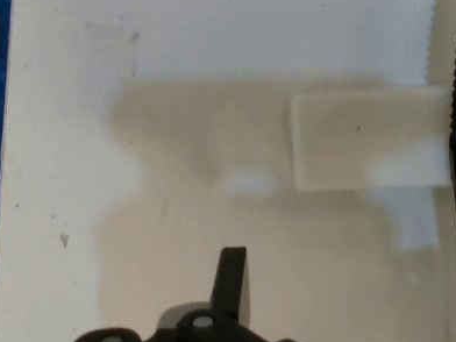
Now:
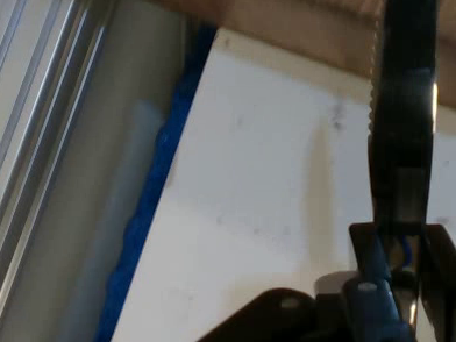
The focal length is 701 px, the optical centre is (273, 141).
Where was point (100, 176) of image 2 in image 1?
out of view
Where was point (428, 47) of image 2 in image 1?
moved
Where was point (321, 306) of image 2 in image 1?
on the gripper
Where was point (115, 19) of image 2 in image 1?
out of view
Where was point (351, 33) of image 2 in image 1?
out of view
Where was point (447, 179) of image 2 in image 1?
out of view
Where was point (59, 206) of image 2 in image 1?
out of view
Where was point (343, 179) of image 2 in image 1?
out of view
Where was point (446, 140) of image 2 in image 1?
out of view
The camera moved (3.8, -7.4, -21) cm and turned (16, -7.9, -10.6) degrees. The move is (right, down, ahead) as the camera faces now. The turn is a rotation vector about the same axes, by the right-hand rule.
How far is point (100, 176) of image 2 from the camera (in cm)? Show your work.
Same point in image 1: out of view, so can't triangulate
Depth by eye ≈ 71.0 cm
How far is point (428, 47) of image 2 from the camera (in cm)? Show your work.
Same point in image 1: it moved, so can't triangulate
Depth by eye ≈ 15.6 cm
